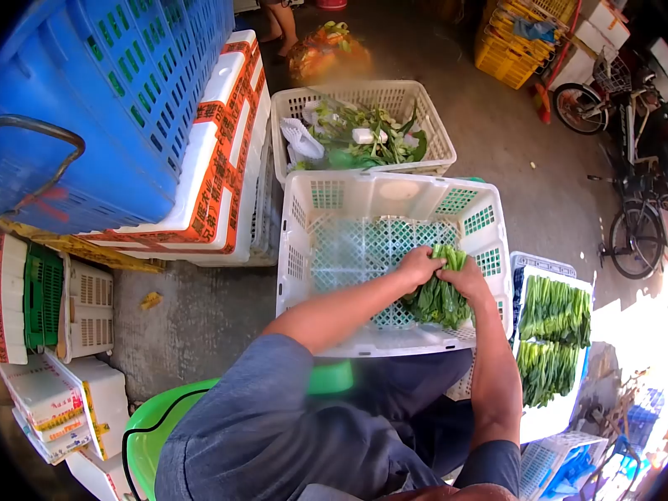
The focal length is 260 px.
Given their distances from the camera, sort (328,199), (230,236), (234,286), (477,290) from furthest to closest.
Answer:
(234,286)
(328,199)
(230,236)
(477,290)

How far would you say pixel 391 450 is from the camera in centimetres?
24.1

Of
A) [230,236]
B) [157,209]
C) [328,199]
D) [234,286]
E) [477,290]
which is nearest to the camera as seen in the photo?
[157,209]

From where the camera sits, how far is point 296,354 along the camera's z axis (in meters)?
0.293

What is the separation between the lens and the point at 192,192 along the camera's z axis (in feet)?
1.220

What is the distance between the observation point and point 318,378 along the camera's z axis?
429 millimetres

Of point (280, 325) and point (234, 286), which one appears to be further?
point (234, 286)

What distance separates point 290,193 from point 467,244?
0.464 m

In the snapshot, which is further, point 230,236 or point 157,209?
point 230,236

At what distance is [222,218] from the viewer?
0.483 m

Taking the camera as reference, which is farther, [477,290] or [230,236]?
[230,236]

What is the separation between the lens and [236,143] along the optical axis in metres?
0.522

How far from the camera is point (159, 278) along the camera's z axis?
936 millimetres

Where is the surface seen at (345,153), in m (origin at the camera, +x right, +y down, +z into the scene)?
(0.035, -0.314, 0.788)

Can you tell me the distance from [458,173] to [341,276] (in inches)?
36.45

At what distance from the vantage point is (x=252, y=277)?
955mm

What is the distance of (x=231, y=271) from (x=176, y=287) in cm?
28.0

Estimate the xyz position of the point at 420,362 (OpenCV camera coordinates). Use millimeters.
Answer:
(180, 237, 482)

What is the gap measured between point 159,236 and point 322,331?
1.085 feet

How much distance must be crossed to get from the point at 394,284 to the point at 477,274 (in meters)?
0.182

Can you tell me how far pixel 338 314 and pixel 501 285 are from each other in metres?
0.362

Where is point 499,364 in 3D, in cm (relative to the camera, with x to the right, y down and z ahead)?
(27.5, 19.6, 33.5)

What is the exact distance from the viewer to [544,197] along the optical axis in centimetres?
106.7
